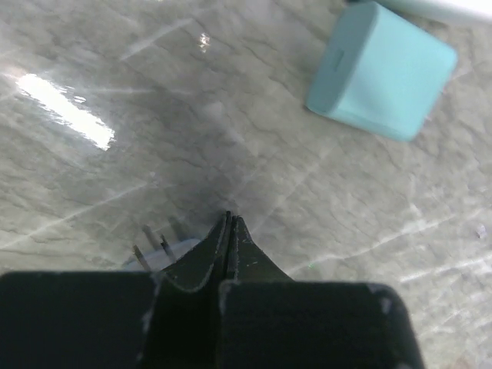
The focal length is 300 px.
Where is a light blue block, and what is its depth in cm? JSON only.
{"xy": [385, 71], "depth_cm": 10.9}
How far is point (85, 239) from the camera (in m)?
0.139
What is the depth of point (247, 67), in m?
0.123
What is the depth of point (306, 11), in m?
0.120
